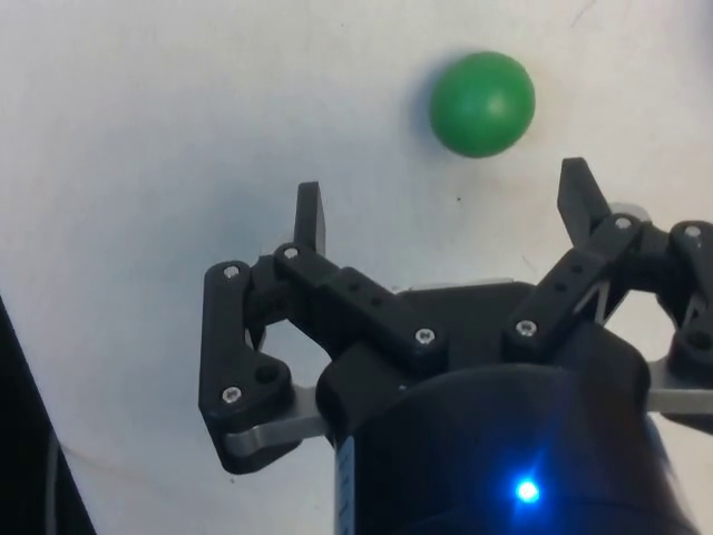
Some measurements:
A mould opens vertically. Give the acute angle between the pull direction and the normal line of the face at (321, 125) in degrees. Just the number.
0
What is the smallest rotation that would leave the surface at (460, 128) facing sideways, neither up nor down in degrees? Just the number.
62
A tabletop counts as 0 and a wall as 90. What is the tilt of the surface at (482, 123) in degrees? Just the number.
7
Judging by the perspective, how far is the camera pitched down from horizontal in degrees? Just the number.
53
